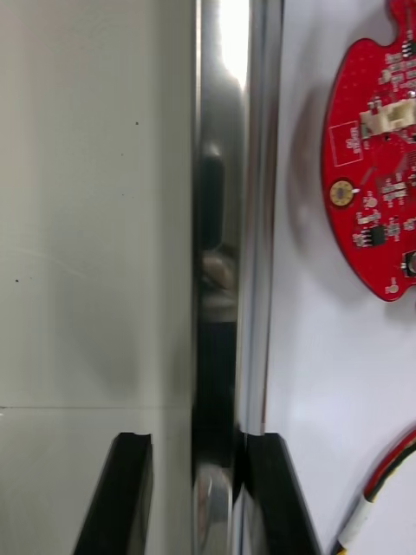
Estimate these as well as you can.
Query: I want to know how far the spot at (204, 212) is from the camera. [inches] No need to be exact.
Result: 3 inches or so.
Query: Tell me the distance between the spot at (130, 91) and the spot at (204, 212). [inches] No need to be exact.
Result: Roughly 2 inches.
Query: Work out how far the spot at (233, 231) is from the camera's viewpoint. [inches] No need to be exact.
Result: I'd estimate 3 inches.
Query: which of the spot at (239, 143) and the spot at (183, 341) does the camera see from farther away
Result: Looks like the spot at (183, 341).
Query: How far into the scene is the spot at (130, 91), counting from the camera (inches)? No need to be exact.
Result: Looks like 4 inches.
Query: Compute the depth of the spot at (298, 264) in camera coordinates. [inches] No need to be exact.
Result: About 4 inches from the camera.
